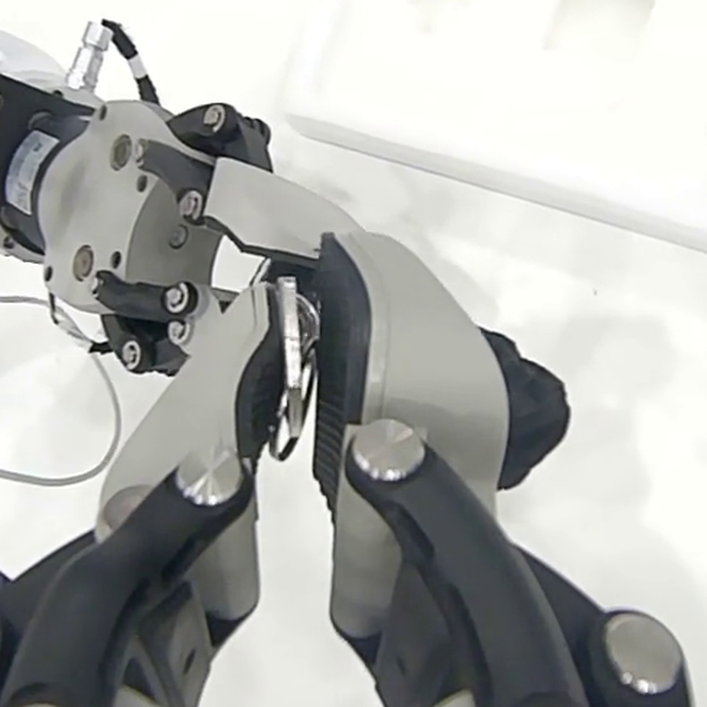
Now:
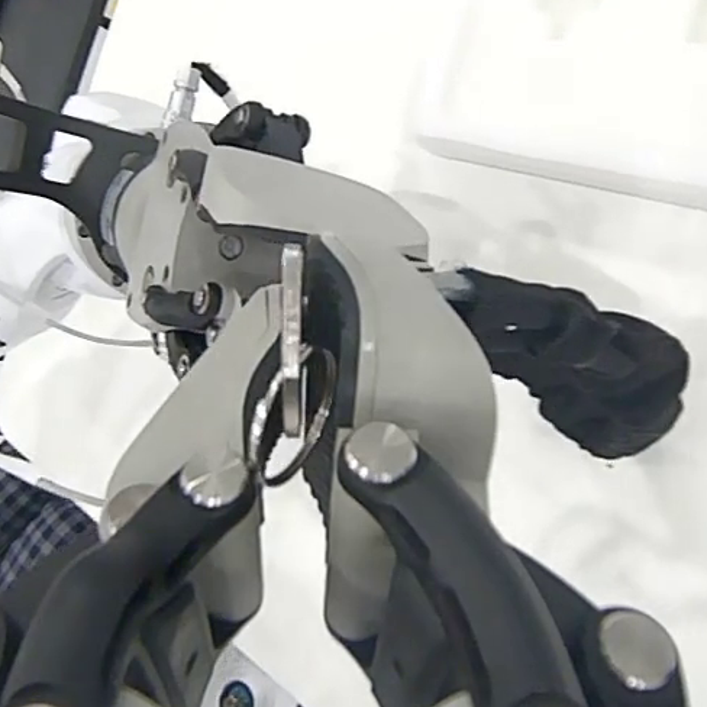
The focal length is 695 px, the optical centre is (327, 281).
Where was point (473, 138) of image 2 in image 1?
[340, 121]
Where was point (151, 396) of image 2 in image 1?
out of view
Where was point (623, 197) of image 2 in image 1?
[476, 189]
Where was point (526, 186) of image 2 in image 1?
[387, 172]
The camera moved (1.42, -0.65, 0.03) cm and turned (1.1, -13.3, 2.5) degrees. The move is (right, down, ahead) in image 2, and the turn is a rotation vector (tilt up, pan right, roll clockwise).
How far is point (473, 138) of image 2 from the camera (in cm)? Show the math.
Same point in image 1: (340, 121)
Lens distortion: small
Corrected for the turn = (340, 121) rotated by (-1.1, 13.3, -2.5) degrees = (498, 126)
Disparity in x = 498 - 473 = 25 px
Pixels from centre = 498 - 327 = 171 px
Depth = (focal length · move right - pixels from centre · move ahead) / disparity = (695 · 1.42 - 171 · 0.03) / 25 = (986.9 - 5.13) / 25 = 981.77 / 25 = 39.3 cm
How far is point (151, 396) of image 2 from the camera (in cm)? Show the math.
Same point in image 1: out of view, so can't triangulate
Depth ≈ 56.4 cm
